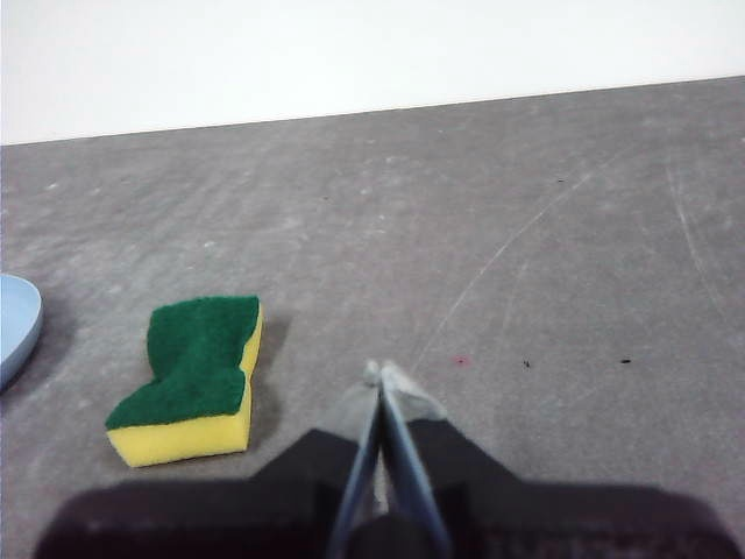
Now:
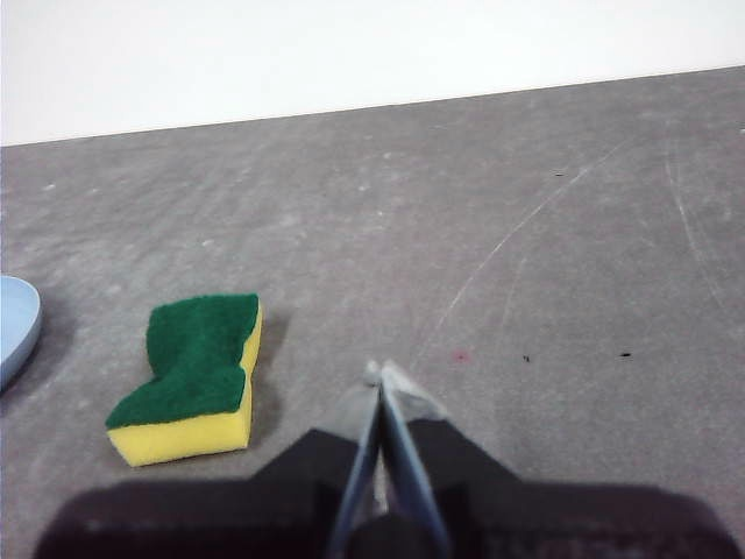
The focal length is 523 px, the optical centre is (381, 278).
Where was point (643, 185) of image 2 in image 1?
[644, 193]
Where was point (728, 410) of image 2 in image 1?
[727, 418]
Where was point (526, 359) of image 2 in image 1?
[526, 364]
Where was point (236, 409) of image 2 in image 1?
[236, 411]
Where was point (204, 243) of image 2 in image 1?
[205, 245]
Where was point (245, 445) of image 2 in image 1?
[244, 447]
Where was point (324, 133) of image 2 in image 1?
[326, 136]
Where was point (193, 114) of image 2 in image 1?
[196, 116]
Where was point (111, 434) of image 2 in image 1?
[110, 435]
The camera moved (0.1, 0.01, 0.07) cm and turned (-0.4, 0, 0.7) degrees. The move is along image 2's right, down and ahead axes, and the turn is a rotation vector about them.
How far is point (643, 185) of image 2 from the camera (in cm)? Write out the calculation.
In image 1: (644, 193)
Lens distortion: small
Corrected for the turn = (644, 193) rotated by (0.4, 0, -0.7) degrees = (643, 186)
Disparity in y = 186 − 185 = 1 px, too small to triangulate
Estimated depth ≈ 45.1 cm
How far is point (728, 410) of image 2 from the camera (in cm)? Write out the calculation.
In image 1: (727, 418)
Lens distortion: small
Corrected for the turn = (727, 418) rotated by (0.4, 0, -0.7) degrees = (728, 410)
Disparity in x = 728 − 728 = 0 px, too small to triangulate
Estimated depth ≈ 25.4 cm
